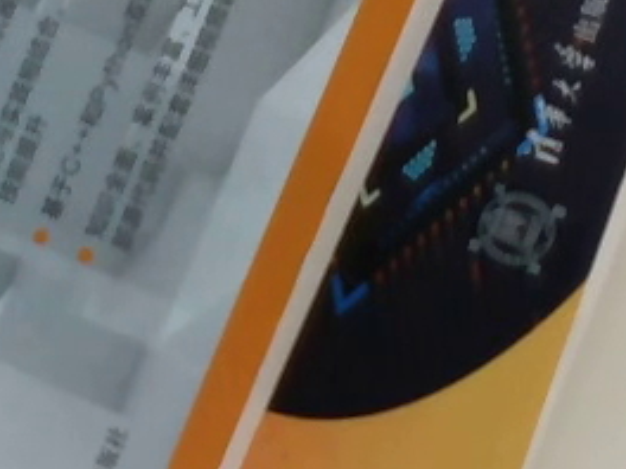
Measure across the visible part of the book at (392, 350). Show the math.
True size ≈ 4.4 cm
Endpoints: (309, 319), (544, 408)
Size in the image = √((544 − 309)² + (408 − 319)²) = 251 px
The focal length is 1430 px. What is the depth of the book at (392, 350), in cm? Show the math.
Depth = focal length × true size / size in the image = 1430 × 4.4 / 251 = 25.1 cm
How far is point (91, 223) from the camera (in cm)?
24.2
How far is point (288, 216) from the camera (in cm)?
23.8
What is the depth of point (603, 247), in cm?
25.4
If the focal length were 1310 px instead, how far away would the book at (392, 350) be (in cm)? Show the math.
Depth = focal length × true size / size in the image = 1310 × 4.4 / 251 = 23.0 cm
